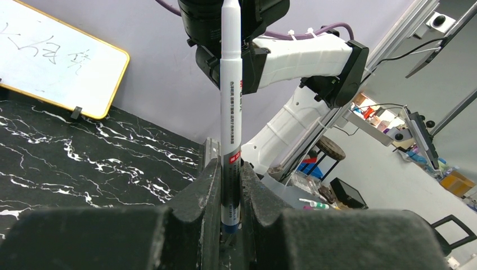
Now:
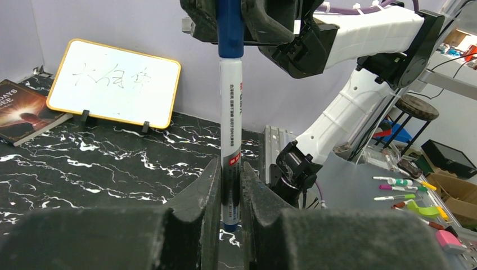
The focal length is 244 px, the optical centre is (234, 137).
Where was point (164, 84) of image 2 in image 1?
[107, 72]
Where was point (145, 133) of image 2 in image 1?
[74, 120]
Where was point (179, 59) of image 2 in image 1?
[129, 51]
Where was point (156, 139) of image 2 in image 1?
[86, 129]
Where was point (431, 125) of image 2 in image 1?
[338, 166]
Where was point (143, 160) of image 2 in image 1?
[67, 148]
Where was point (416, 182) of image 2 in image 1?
[331, 207]
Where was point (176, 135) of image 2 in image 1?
[111, 129]
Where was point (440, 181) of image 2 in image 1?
hidden
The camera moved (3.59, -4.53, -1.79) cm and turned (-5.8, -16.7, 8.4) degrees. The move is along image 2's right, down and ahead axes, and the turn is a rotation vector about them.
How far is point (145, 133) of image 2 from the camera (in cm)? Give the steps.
Same point in image 1: (74, 120)
Lens distortion: small
With the camera's turn undone = (74, 120) rotated by (5.8, 16.7, -8.4) degrees = (158, 115)
Disparity in y = 115 - 133 = -18 px
Pixels from centre = 115 - 137 = -22 px
Depth = (focal length · move down - pixels from centre · move ahead) / disparity = (244 · (-4.53) - (-22) · (-1.79)) / (-18) = (-1105.32 - 39.38) / (-18) = -1144.7 / (-18) = 63.6 cm
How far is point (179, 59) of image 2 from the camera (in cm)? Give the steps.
Same point in image 1: (129, 51)
Lens distortion: small
With the camera's turn undone = (129, 51) rotated by (5.8, 16.7, -8.4) degrees = (191, 41)
Disparity in y = 41 - 59 = -18 px
Pixels from centre = 41 - 137 = -96 px
Depth = (focal length · move down - pixels from centre · move ahead) / disparity = (244 · (-4.53) - (-96) · (-1.79)) / (-18) = (-1105.32 - 171.84) / (-18) = -1277.16 / (-18) = 71.0 cm
